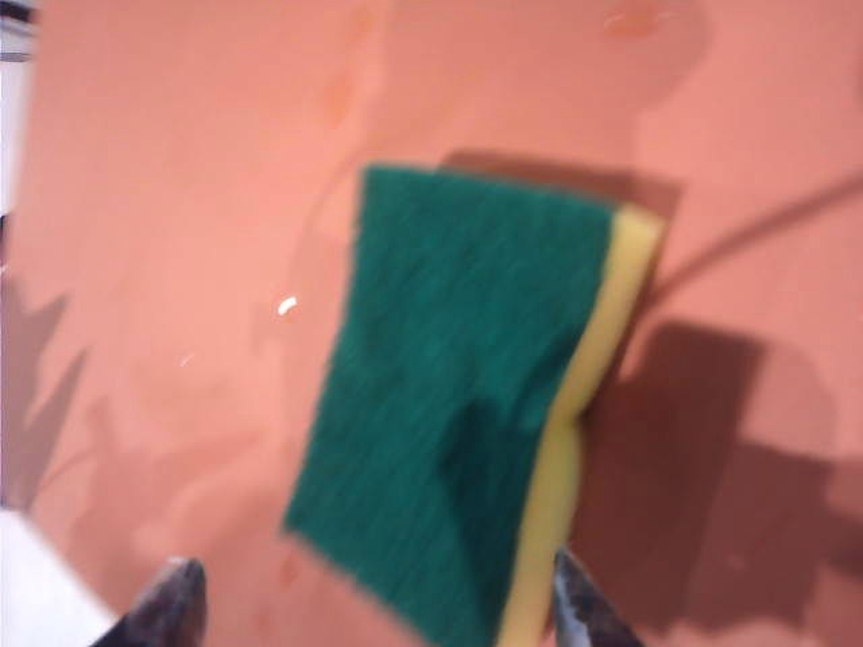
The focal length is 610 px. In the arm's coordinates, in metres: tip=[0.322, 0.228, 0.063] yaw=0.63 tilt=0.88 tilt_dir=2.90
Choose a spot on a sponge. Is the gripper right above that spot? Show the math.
Sponge: at (436, 491)
Spot straight below the gripper: (518, 515)
Gap right in the image: about -0.020 m
Gap up in the image: about 0.003 m
Image right, in the arm's axes = (cos(yaw), sin(yaw)) = (cos(0.63), sin(0.63)) = (0.808, 0.589)
Image up, in the arm's axes = (-sin(yaw), cos(yaw)) = (-0.589, 0.808)
Move = gap right * image right + gap up * image up = -0.020 * (0.808, 0.589) + 0.003 * (-0.589, 0.808) = (-0.018, -0.009) m
Goal = tip + move = (0.322, 0.228) + (-0.018, -0.009) = (0.304, 0.219) m
Length of the move = sqrt((-0.018)^2 + (-0.009)^2) = 0.02012 m
Lined up (within 0.02 m)? 0.02012 >= 0.02, so no
